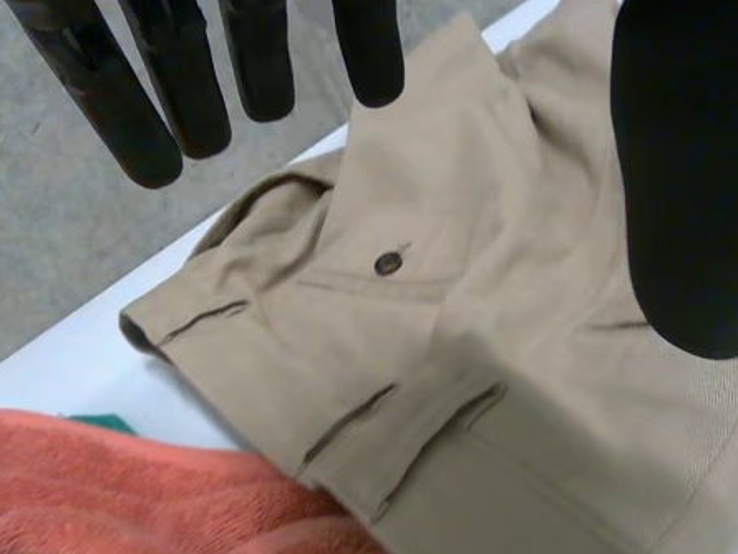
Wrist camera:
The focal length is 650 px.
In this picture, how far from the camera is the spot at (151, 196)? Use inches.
24.2 in from the camera.
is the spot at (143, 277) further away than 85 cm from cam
nope
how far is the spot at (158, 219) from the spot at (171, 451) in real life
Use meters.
~0.368 m
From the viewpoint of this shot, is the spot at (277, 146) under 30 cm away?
nope
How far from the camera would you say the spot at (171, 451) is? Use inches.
Somewhere near 11.8 in.
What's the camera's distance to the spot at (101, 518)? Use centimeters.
Roughly 21.2 cm from the viewpoint.
